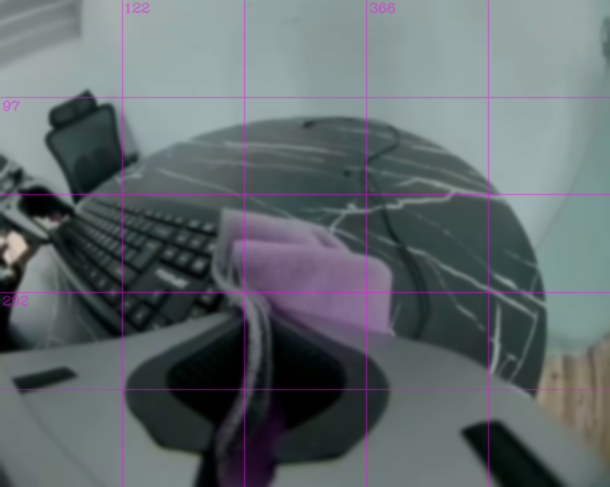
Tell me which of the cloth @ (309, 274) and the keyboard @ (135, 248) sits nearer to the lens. That would be the cloth.
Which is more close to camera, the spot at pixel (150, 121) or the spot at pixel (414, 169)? Pretty sure it's the spot at pixel (414, 169).
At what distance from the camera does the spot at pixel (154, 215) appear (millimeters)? About 194 millimeters from the camera.
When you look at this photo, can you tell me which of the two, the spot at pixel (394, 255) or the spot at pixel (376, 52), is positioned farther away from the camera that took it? The more distant is the spot at pixel (376, 52).
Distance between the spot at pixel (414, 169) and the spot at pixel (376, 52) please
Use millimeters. Looks like 337 millimeters.
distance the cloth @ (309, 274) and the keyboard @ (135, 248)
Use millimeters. Estimated: 180 millimeters.
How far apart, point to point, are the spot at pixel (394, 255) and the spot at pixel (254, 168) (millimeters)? Estimated: 250 millimeters.
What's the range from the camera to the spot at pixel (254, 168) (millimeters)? The depth is 314 millimeters.
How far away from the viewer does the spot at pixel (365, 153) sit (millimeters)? About 330 millimeters.
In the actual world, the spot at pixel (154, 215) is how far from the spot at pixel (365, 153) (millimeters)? Looks like 337 millimeters.
